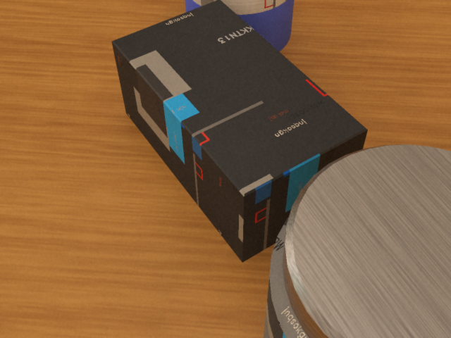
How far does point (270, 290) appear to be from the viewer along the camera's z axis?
6.79 inches

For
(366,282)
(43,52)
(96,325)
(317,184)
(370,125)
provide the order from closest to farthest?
1. (366,282)
2. (317,184)
3. (96,325)
4. (370,125)
5. (43,52)

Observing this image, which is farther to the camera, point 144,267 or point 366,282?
point 144,267

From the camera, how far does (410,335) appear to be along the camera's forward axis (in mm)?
140

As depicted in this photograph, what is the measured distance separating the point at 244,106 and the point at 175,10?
181 millimetres

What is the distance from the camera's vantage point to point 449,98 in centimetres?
37.1

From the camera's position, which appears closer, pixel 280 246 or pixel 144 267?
pixel 280 246

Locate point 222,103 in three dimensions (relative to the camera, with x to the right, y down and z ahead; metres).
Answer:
(-0.002, -0.033, 0.287)

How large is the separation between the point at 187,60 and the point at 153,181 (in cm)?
7.2

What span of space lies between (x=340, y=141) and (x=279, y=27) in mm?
143

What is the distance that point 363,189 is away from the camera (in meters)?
0.169

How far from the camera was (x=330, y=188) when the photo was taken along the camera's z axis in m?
0.170

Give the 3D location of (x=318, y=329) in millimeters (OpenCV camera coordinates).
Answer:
(24, 41, 145)

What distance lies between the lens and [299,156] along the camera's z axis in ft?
0.866

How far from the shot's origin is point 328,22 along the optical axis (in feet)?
1.390

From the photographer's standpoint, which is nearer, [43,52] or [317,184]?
[317,184]

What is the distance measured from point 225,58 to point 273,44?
0.304 ft

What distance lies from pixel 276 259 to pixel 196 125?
4.59 inches

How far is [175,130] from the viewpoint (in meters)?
0.292

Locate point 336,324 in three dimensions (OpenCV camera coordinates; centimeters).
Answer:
(2.8, 3.9, 14.2)

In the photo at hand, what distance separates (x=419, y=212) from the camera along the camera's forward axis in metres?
0.164

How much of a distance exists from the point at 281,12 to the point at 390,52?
0.085 m

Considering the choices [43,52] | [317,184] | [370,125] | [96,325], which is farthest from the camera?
[43,52]
